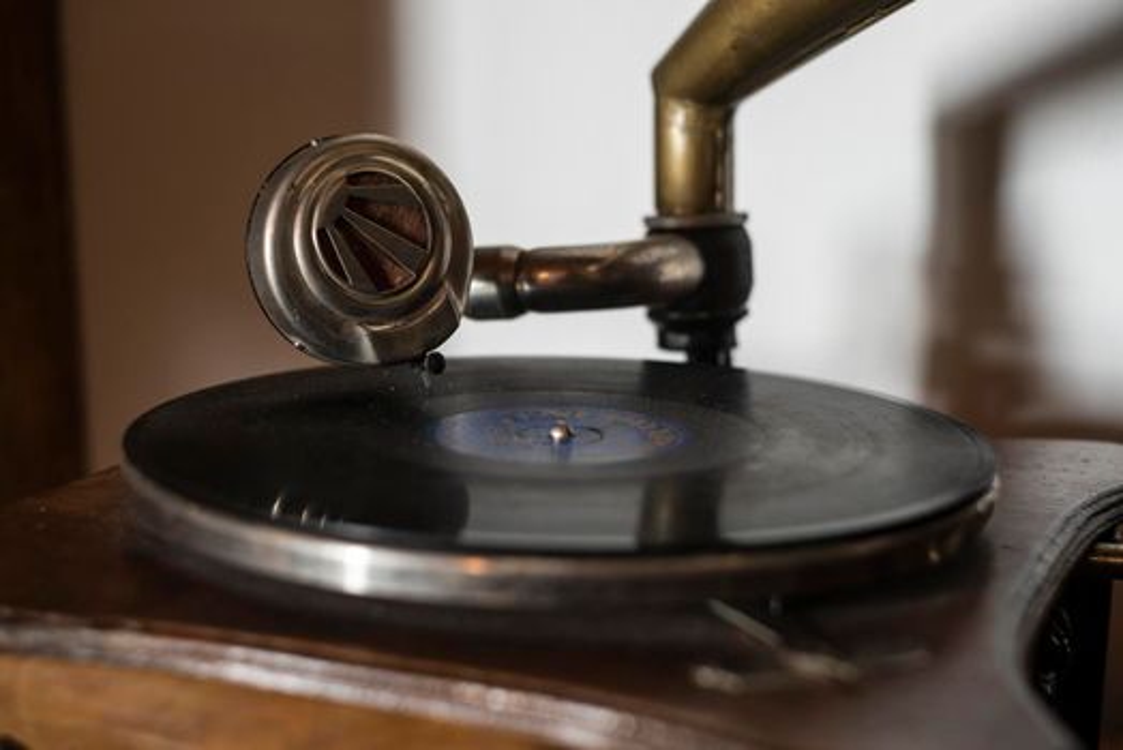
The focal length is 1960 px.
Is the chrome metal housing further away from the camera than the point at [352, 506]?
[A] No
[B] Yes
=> B
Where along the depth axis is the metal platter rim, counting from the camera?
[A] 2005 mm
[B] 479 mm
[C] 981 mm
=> B
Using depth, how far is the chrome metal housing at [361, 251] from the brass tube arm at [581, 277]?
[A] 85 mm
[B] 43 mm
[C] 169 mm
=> A
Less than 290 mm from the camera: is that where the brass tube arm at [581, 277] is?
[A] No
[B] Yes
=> A
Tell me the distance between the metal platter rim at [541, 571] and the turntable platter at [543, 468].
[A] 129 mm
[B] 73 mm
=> B
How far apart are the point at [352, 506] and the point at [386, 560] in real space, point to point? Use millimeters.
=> 35 mm
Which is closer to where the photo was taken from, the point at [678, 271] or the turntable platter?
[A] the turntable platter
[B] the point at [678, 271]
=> A
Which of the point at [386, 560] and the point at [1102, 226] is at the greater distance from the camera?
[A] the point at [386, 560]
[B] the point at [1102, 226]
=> B
